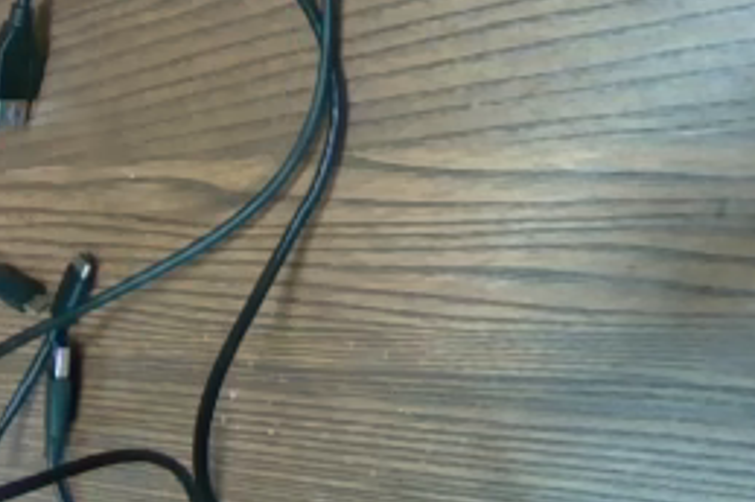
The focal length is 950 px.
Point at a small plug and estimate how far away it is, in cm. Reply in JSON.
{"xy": [13, 83], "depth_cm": 35.3}
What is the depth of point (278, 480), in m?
0.34
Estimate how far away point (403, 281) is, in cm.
31.1
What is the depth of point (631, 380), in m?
0.29
